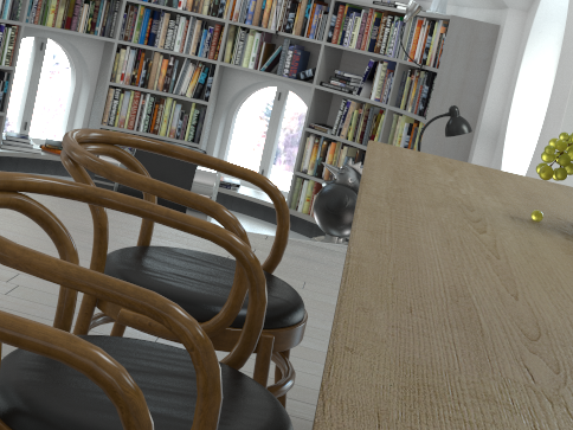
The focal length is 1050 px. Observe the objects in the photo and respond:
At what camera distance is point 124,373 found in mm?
1105

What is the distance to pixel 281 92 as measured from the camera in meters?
9.67

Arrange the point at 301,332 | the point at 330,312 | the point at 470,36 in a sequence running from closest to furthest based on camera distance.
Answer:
the point at 301,332
the point at 330,312
the point at 470,36

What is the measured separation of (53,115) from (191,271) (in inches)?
1052

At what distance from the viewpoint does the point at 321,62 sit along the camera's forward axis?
899 cm

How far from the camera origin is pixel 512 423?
2.76 ft

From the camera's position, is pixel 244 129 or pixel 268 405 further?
pixel 244 129

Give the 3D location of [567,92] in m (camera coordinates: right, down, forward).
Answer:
(1.32, -0.57, 4.95)

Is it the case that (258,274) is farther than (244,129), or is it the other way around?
(244,129)

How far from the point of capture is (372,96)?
8.66m

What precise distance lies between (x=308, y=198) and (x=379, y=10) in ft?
5.69

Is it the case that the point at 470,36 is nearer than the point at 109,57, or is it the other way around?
the point at 470,36

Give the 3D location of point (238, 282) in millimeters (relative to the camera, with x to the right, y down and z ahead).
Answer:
(-93, 128, 2039)

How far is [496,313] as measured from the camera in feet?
3.92

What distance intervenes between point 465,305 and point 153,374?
2.03ft

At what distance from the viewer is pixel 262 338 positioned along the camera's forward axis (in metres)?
2.13

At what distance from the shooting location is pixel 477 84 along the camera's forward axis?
7409 millimetres

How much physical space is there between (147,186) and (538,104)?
17.1 ft

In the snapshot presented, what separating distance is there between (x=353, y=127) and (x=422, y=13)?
1190mm

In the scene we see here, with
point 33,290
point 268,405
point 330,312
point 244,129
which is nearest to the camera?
point 268,405

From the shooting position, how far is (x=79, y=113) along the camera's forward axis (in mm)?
9603

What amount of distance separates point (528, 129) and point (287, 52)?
2.95m

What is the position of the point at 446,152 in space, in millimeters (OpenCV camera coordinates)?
(1138, -449, 7503)
